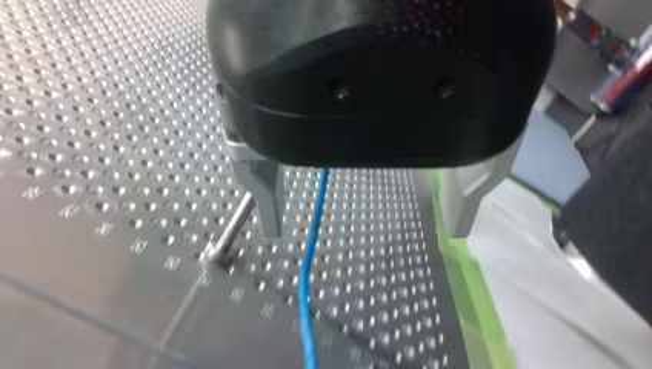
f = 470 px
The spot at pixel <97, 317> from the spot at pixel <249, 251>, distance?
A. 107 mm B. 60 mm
A
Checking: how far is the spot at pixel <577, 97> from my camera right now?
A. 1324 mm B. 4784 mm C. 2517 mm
A
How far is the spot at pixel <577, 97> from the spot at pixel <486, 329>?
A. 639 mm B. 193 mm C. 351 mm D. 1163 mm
D
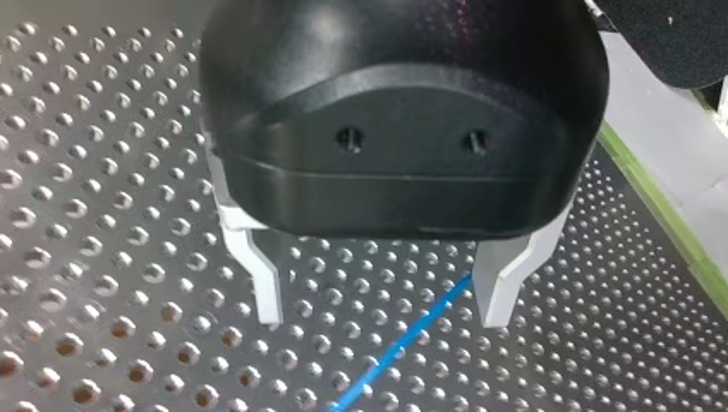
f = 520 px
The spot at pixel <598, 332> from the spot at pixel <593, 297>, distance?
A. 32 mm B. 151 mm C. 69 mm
A
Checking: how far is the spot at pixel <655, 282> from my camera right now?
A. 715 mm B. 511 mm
B
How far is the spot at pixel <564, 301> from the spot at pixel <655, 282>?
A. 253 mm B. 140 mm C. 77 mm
B
